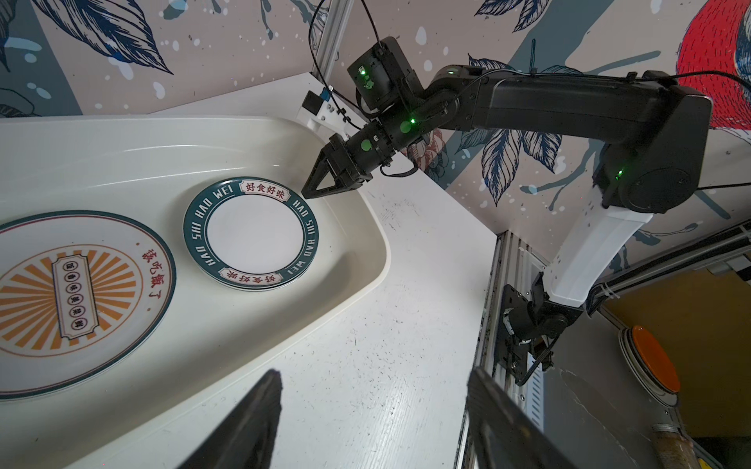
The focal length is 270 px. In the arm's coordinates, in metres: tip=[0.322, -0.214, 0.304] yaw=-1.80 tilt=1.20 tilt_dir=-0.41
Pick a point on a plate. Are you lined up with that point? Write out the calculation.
Plate: at (87, 267)
Going straight down, the gripper lands at: (263, 441)
Offset right in the image ≈ -0.222 m
Offset up in the image ≈ 0.137 m
Image right, in the arm's axes = (cos(yaw), sin(yaw)) = (cos(-1.80), sin(-1.80)) = (-0.227, -0.974)
Image up, in the arm's axes = (-sin(yaw), cos(yaw)) = (0.974, -0.227)
Move = offset right × image right + offset up × image up = -0.222 × (-0.227, -0.974) + 0.137 × (0.974, -0.227) = (0.184, 0.185) m
Goal = tip + move = (0.322, -0.214) + (0.184, 0.185) = (0.506, -0.029) m
Length of the move = √(0.184² + 0.185²) = 0.261 m
Lined up (within 0.02 m)? 0.261 ≥ 0.02, so no
